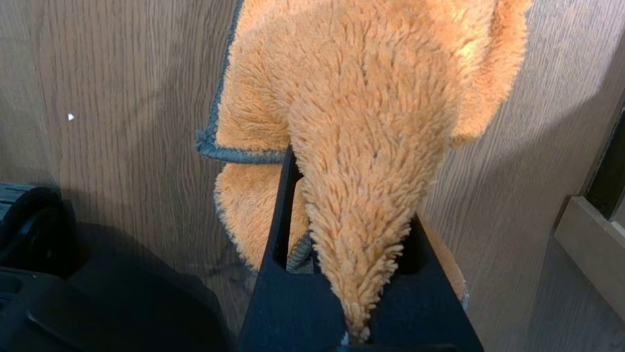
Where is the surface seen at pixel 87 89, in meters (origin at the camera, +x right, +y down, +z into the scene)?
(-0.250, -0.096, 0.456)

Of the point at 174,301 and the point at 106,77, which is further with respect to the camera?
the point at 174,301

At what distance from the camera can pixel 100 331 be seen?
1.179 ft

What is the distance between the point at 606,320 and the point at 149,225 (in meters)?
0.67

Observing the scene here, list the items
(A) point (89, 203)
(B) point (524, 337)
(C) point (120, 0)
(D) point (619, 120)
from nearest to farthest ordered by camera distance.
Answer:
1. (C) point (120, 0)
2. (D) point (619, 120)
3. (A) point (89, 203)
4. (B) point (524, 337)

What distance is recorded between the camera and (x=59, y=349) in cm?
32.2

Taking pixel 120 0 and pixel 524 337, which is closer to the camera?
pixel 120 0

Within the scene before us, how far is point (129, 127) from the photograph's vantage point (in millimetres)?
477

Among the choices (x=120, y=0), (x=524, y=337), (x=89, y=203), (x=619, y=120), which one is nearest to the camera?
(x=120, y=0)

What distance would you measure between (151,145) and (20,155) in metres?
0.17

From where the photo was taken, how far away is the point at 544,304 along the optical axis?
0.62m

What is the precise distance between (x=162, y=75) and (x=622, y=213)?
1.670ft

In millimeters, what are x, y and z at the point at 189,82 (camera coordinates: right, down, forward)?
(-135, -103, 454)

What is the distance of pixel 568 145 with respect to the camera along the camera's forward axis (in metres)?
0.50

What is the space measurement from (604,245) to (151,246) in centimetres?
52.8

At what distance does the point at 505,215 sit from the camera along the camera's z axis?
0.54m

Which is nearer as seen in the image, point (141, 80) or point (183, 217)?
point (141, 80)

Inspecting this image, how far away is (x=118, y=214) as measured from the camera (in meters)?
0.53

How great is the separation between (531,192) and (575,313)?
24.3 centimetres

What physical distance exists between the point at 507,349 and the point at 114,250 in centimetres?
59.3

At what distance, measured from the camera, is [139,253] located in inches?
21.89

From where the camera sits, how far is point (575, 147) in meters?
0.50

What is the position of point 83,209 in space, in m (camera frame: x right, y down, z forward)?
(-0.290, 0.042, 0.527)
